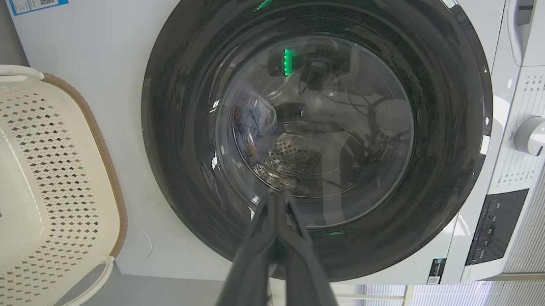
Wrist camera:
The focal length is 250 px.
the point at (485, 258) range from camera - 0.41 m
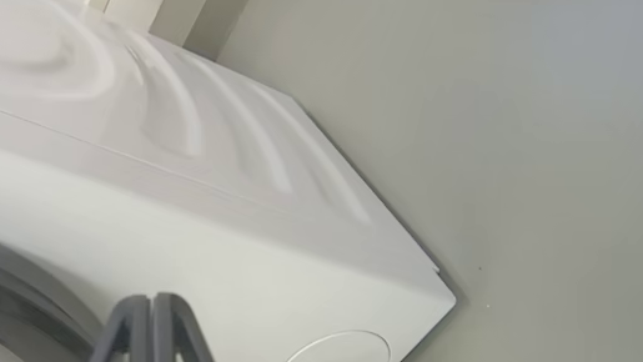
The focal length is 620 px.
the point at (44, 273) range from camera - 0.35 m
